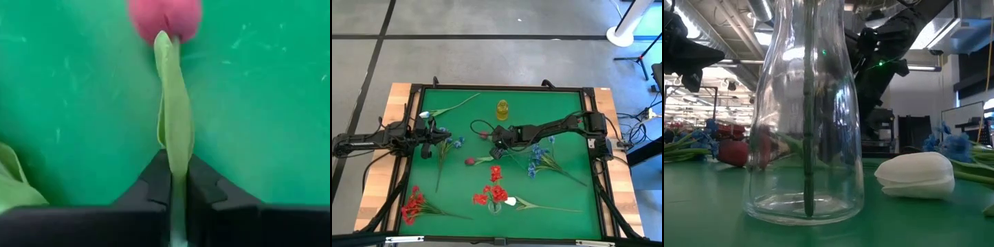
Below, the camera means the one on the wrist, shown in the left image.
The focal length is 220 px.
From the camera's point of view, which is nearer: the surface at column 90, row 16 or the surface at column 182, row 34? The surface at column 182, row 34.
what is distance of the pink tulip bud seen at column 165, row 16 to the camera 9.8 centimeters.
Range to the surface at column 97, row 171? 11.1 centimeters.
